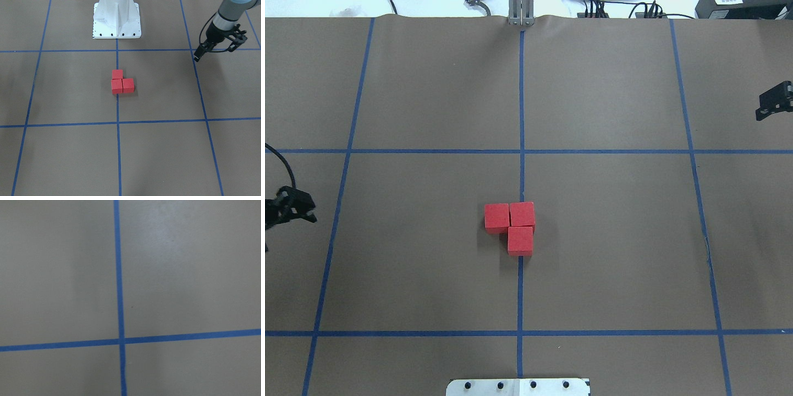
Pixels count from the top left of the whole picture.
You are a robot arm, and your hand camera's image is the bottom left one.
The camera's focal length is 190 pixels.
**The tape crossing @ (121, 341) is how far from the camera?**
32.7 cm

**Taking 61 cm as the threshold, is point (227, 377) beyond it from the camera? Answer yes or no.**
no

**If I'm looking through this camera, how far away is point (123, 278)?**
34.0 cm

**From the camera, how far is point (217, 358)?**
30.7 cm

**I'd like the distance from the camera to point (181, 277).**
32.9 cm

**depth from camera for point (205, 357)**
30.9 cm

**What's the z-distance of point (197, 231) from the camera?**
33.5 cm

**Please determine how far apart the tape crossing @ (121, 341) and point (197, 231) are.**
23.6 cm

